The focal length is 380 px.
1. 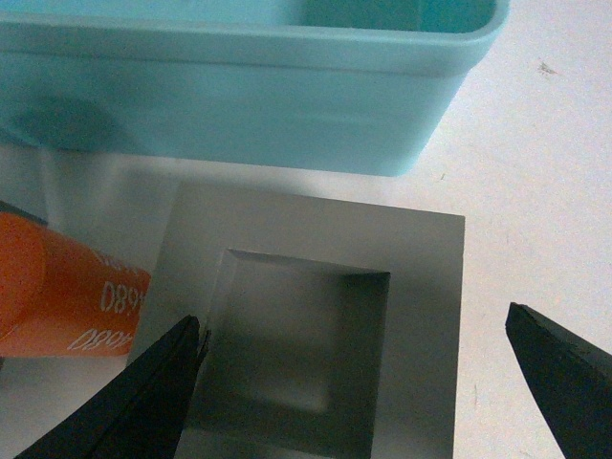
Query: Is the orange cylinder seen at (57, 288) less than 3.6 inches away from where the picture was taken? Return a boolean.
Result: False
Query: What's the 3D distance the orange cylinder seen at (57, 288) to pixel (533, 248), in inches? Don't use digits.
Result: Eight inches.
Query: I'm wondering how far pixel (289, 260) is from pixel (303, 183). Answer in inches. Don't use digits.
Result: Four inches.
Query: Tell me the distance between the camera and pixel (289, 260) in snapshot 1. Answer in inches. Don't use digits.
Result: Five inches.
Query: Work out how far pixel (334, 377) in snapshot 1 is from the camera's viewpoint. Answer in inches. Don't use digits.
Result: Four inches.
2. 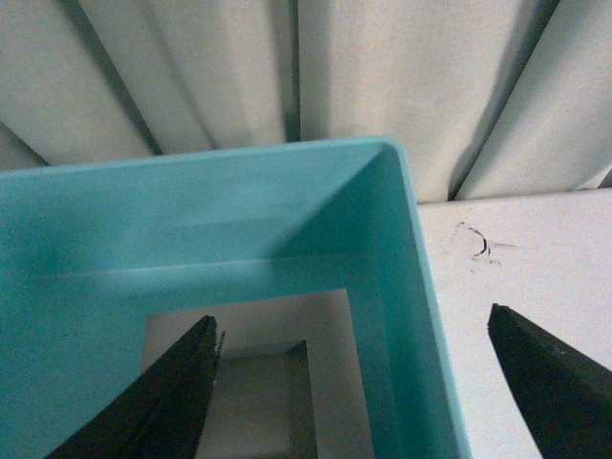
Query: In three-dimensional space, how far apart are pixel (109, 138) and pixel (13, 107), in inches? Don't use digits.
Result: Two inches.
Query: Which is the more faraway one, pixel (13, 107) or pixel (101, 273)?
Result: Pixel (101, 273).
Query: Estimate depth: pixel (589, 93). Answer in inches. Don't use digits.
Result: Eight inches.
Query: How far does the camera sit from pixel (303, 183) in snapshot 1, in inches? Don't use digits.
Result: Eight inches.
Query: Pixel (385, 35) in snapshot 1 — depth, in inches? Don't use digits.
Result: Four inches.
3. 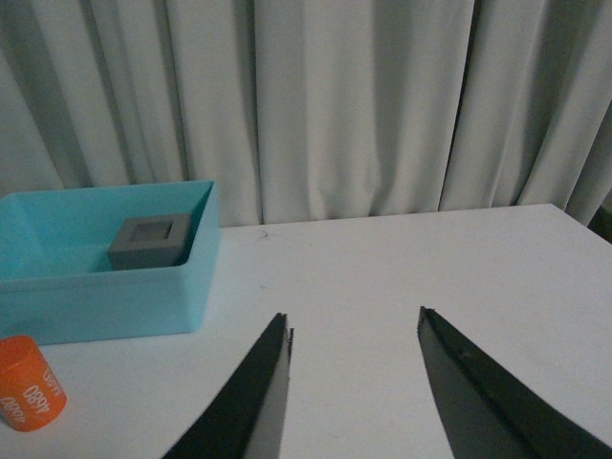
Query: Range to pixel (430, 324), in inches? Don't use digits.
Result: Four inches.
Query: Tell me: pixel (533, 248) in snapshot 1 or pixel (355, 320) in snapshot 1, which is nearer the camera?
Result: Pixel (355, 320) in snapshot 1.
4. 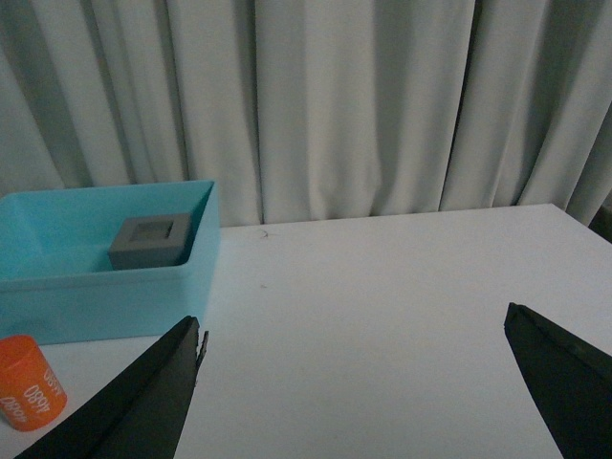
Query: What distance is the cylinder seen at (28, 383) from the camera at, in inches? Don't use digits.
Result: Thirteen inches.
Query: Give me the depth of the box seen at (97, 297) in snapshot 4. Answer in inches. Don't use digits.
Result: Sixteen inches.
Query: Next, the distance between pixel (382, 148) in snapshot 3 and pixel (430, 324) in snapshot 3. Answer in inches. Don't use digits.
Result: Twenty-three inches.
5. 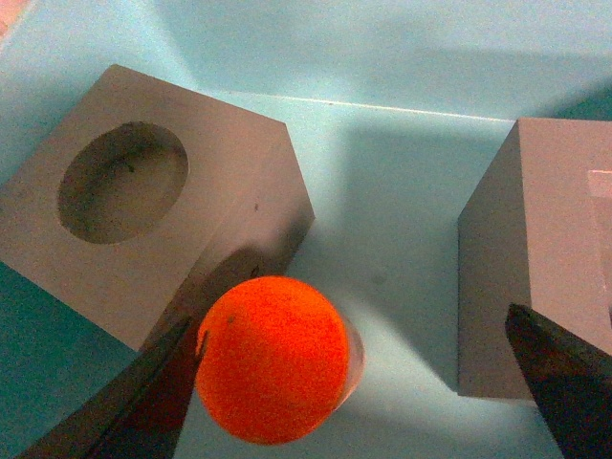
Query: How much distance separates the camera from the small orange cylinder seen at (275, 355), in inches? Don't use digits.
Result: Four inches.
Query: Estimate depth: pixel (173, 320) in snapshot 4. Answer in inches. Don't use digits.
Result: Eighteen inches.
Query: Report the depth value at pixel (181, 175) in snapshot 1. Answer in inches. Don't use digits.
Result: Nine inches.
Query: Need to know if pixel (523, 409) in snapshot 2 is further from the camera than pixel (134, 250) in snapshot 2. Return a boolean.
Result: False
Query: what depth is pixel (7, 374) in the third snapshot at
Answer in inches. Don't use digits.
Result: Thirteen inches.
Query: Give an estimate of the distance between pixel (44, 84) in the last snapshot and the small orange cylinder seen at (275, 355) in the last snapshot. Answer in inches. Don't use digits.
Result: Six inches.
